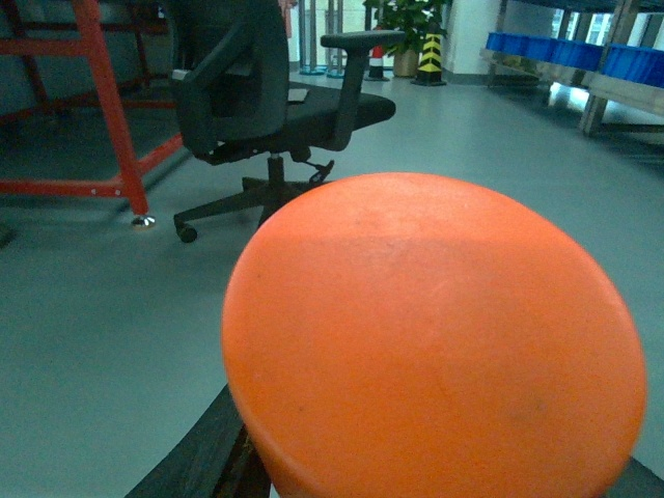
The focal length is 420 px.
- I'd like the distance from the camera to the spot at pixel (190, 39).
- 105.0 cm
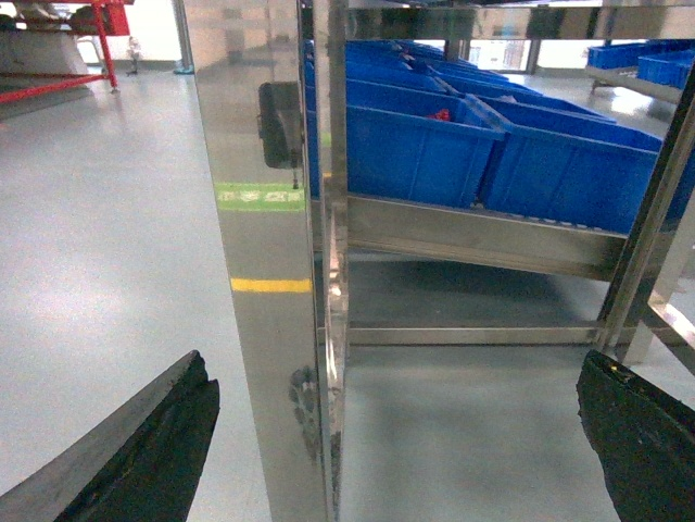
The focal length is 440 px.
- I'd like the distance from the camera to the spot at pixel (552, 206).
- 88.0 cm
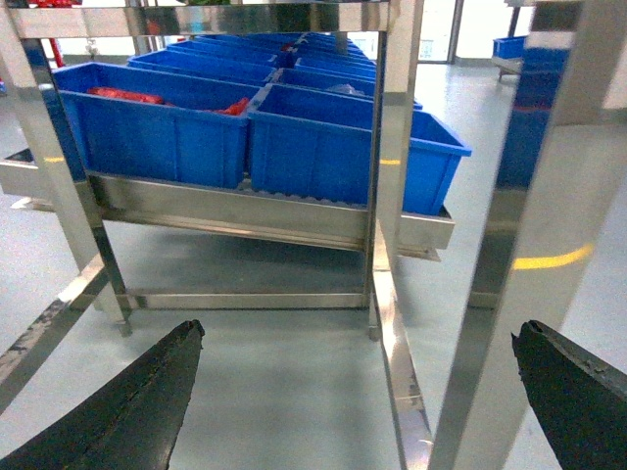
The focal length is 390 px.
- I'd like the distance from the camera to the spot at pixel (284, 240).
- 88.8 cm
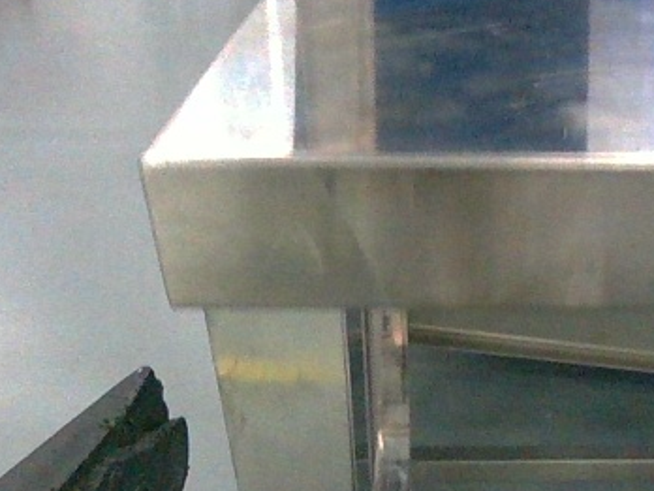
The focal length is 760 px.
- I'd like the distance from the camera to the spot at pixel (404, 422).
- 88.0 cm
